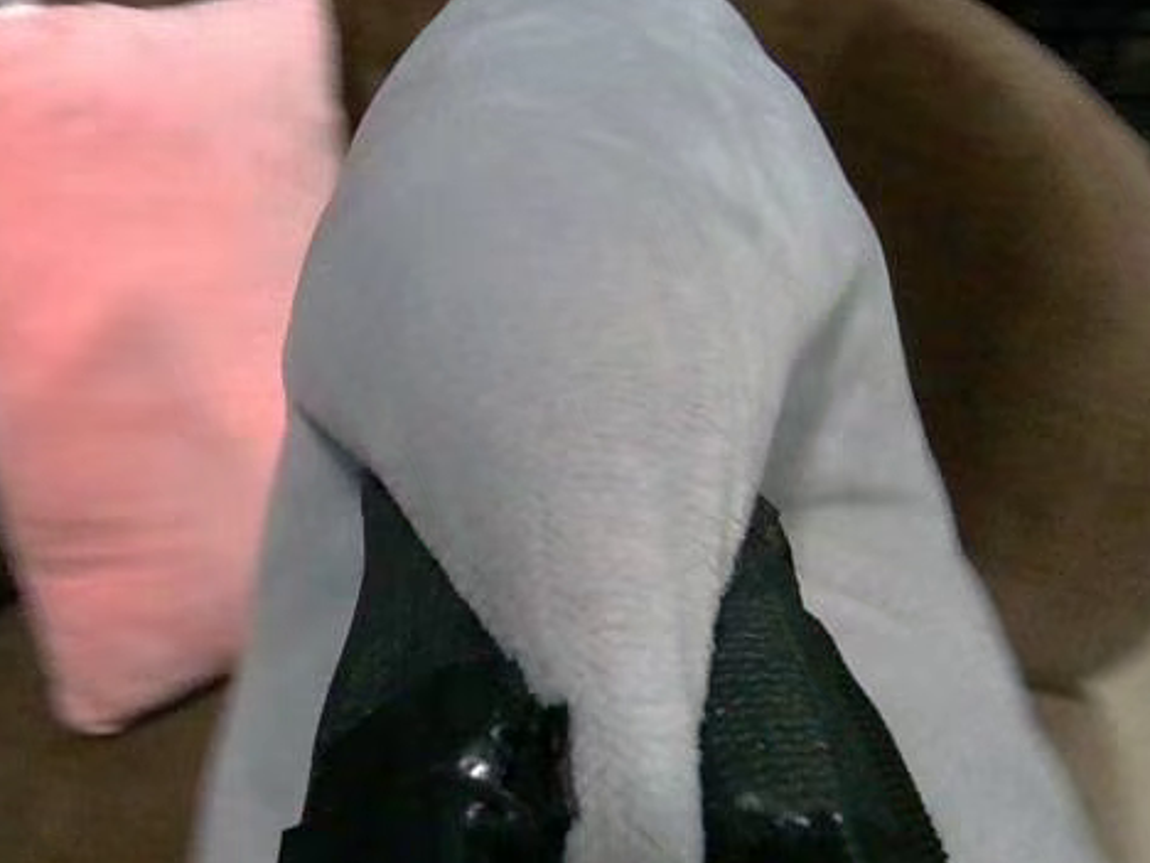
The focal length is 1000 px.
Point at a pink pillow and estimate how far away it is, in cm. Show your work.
Position in the image: (109, 175)
Endpoints: (73, 6), (121, 722)
Size in the image = √((121 - 73)² + (722 - 6)²) = 718 px
Actual size ≈ 37.3 cm
Distance = focal length × actual size / size in the image = 1000 × 37.3 / 718 = 51.9 cm
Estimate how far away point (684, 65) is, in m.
0.112
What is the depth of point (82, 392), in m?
0.498
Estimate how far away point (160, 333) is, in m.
0.510
